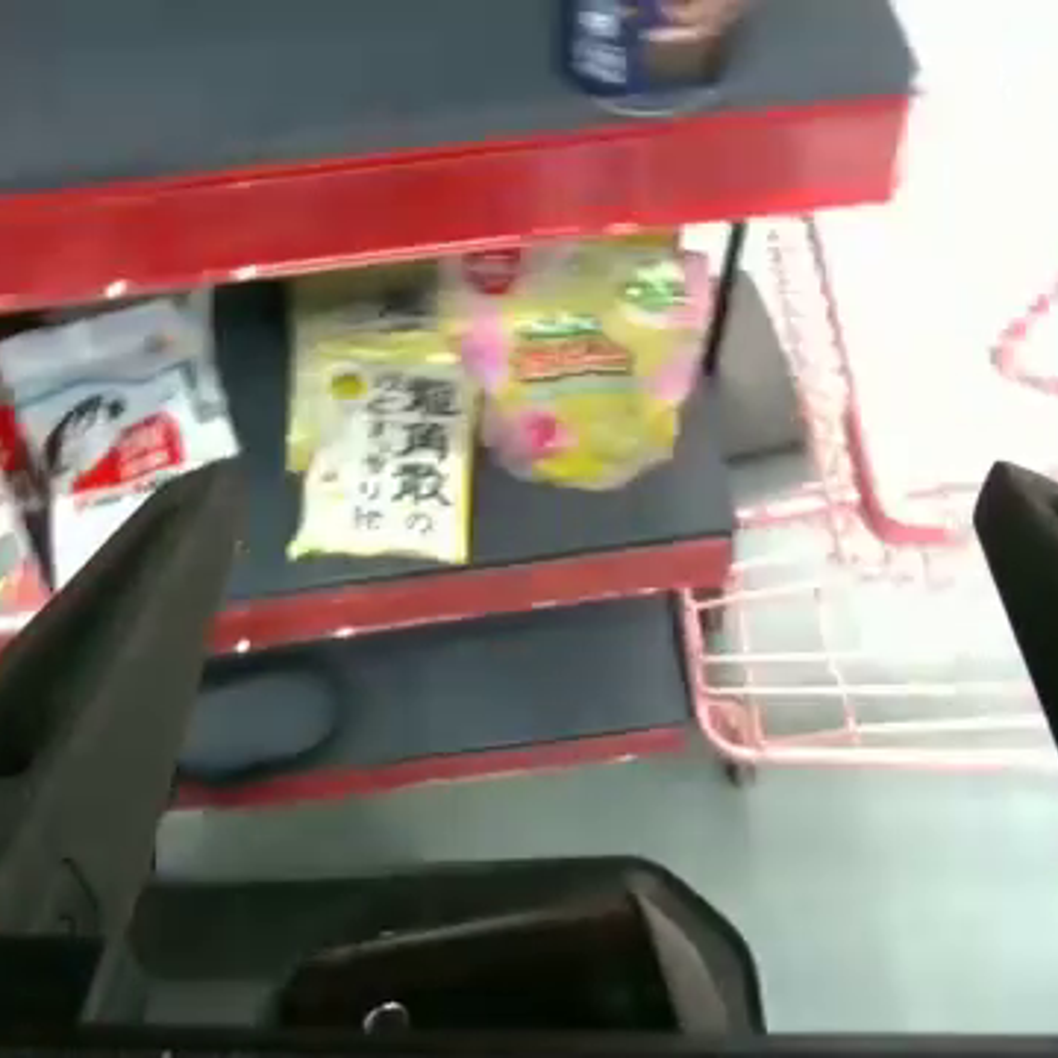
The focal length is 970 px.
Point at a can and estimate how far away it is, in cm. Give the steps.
Pixel: (645, 45)
Endpoints: (562, 57), (727, 57)
Span in pixels = 727 - 562 = 165 px
Physical span ~ 5.4 cm
Depth = focal length * physical span / span in pixels = 970 * 5.4 / 165 = 31.7 cm
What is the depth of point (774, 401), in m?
1.251
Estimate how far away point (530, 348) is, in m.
0.625
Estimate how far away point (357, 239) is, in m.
0.339
